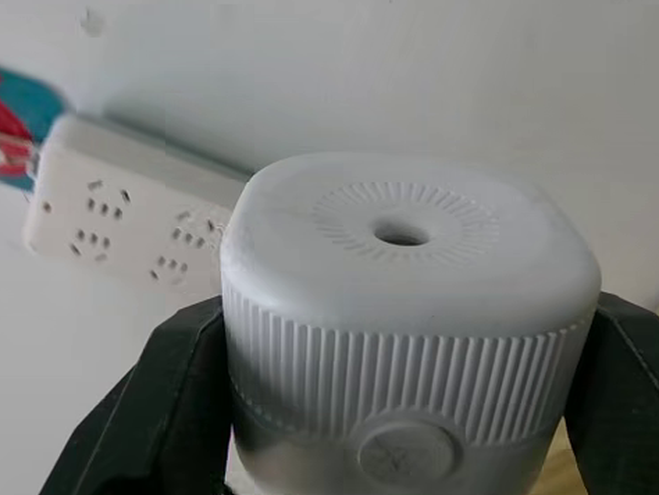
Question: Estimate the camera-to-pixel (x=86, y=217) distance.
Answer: About 24.5 cm.

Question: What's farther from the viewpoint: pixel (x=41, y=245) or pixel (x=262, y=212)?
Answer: It would be pixel (x=41, y=245).

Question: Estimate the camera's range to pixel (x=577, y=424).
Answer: Maybe 8.6 cm.

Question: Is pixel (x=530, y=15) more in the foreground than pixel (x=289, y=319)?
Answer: no

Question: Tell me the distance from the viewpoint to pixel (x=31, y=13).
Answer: Maybe 21.8 cm.

